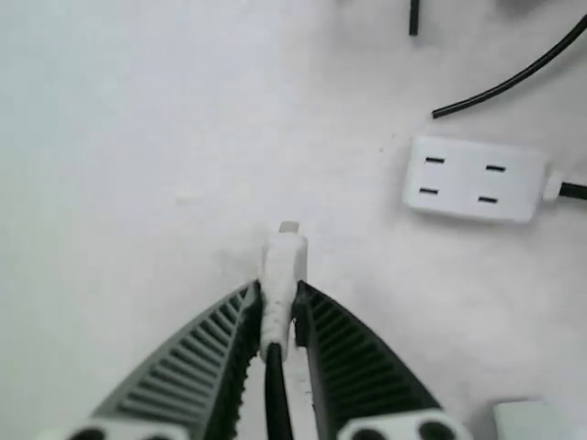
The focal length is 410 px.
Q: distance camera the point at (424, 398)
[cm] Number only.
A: 8.1
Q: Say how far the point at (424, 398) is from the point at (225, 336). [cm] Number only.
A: 4.7
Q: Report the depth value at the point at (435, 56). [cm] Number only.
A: 17.0
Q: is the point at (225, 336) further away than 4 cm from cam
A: Yep
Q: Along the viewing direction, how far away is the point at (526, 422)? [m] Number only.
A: 0.182
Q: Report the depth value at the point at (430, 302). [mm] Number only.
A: 197
